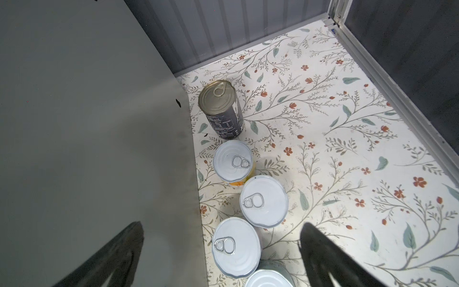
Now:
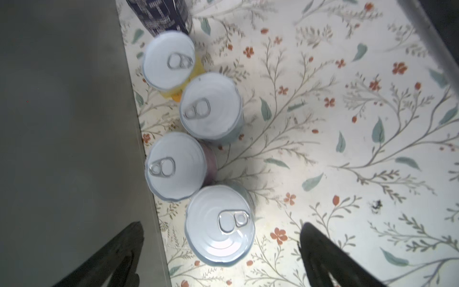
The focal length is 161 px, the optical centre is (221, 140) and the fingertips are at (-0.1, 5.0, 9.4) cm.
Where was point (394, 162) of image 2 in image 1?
[429, 270]
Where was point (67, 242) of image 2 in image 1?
out of view
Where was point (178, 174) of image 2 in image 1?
[237, 254]
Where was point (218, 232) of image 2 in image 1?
out of view
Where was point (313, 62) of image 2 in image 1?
[342, 166]
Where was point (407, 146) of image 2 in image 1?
[440, 256]
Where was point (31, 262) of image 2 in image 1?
out of view
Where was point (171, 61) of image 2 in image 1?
[234, 161]
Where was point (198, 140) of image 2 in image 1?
[253, 226]
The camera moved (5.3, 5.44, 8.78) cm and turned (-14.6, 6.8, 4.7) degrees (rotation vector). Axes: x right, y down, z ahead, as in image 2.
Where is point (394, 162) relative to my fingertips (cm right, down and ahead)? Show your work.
Same point in image 1: (429, 270)
Lens distortion: small, but non-square pixels can throw off triangulation
Depth: about 19.6 cm
Right of the camera: about 21.2 cm
Down from the camera: about 2.5 cm
Offset = (right, down, depth) - fingertips = (21.2, 2.5, 19.6) - (-0.1, 5.0, 9.4) = (21.3, -2.5, 10.2) cm
Would the fingertips close on that exact spot? no
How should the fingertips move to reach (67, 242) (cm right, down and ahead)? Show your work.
Same point in image 1: out of view, so can't triangulate
Depth: about 12.9 cm
Right of the camera: about -12.4 cm
Down from the camera: about 7.7 cm
Offset = (right, down, depth) - fingertips = (-12.4, 7.7, 12.9) - (-0.1, 5.0, 9.4) = (-12.3, 2.7, 3.5) cm
Would the fingertips close on that exact spot? no
